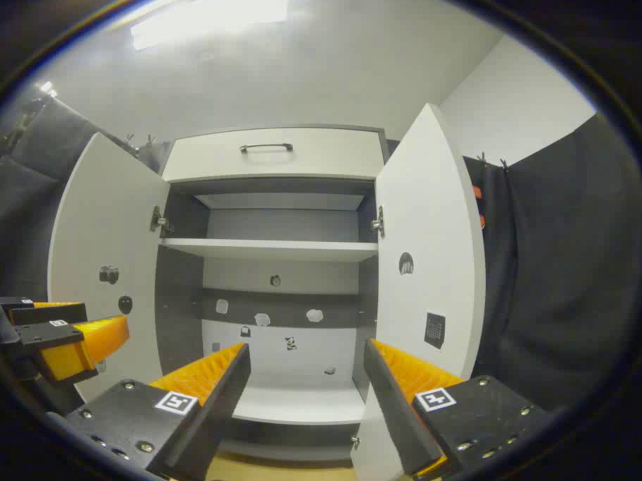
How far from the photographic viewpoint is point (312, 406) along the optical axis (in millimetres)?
420

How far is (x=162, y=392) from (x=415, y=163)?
34.1 cm

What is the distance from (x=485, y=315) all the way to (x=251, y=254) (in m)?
0.870

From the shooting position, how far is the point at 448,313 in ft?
0.599

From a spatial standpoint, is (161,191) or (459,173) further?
(161,191)

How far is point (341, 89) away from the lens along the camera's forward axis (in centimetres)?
139.8

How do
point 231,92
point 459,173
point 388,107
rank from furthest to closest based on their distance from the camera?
1. point 388,107
2. point 231,92
3. point 459,173

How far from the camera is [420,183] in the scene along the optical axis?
260 millimetres

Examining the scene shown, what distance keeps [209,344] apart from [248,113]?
1.798 meters

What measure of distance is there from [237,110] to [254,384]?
1.933 meters

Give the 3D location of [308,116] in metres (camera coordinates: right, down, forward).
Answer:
(-0.083, -1.211, 1.697)

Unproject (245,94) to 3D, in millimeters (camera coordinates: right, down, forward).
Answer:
(-517, -1217, 1269)

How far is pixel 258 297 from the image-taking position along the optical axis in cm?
65.1

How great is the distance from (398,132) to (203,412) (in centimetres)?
239.9

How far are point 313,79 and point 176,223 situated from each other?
1550 mm

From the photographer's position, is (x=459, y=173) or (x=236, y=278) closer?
(x=459, y=173)

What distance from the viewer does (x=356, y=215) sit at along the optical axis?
71.3cm

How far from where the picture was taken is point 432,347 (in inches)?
7.67

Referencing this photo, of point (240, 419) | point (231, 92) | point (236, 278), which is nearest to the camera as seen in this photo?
point (240, 419)

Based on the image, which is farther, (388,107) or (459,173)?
(388,107)

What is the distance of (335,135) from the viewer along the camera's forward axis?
1.548 ft

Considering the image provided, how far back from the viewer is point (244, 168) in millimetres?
442

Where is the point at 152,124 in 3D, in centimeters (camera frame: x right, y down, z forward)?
(-117.4, -97.8, 110.3)
